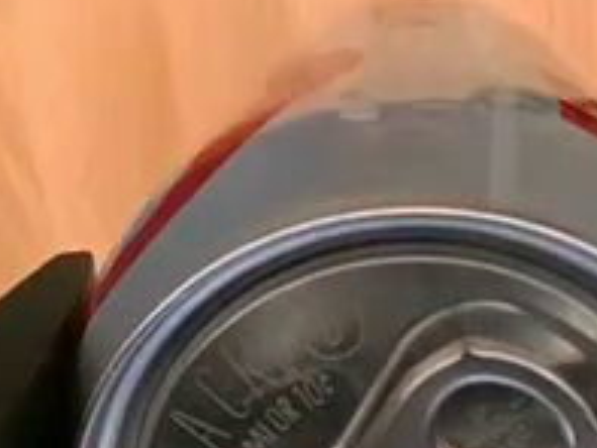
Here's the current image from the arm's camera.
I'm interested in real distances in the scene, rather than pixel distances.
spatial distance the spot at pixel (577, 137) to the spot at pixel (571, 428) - 26mm
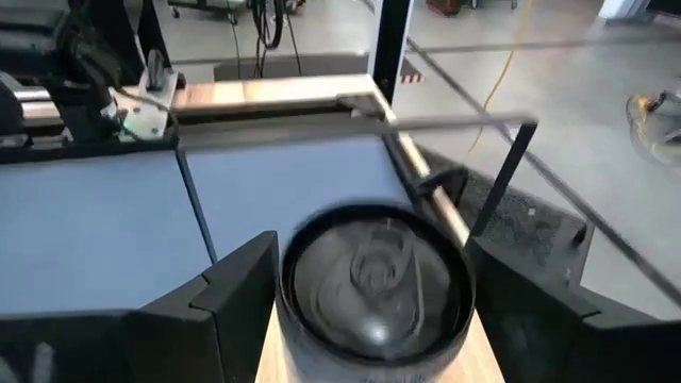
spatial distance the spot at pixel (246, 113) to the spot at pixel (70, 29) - 207mm
